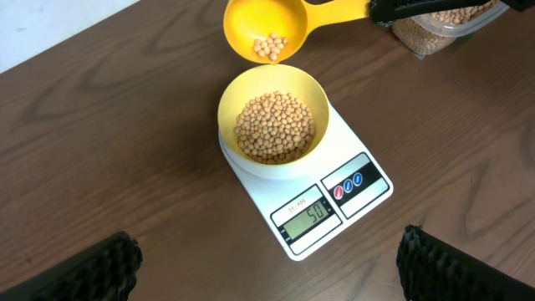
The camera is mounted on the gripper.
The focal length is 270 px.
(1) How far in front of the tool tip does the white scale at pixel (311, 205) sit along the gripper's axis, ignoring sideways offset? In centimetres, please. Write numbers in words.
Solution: Nineteen centimetres.
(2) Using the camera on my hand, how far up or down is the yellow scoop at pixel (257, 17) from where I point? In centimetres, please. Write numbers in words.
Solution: Up by seven centimetres.
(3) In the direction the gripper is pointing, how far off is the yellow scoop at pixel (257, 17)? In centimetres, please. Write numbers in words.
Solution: Seventeen centimetres.
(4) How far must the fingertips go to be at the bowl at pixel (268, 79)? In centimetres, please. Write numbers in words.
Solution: Twenty-six centimetres.
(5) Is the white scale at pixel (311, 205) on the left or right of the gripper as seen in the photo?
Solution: Right.
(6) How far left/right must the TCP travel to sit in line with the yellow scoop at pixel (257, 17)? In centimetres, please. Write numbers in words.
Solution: Left by one centimetre.
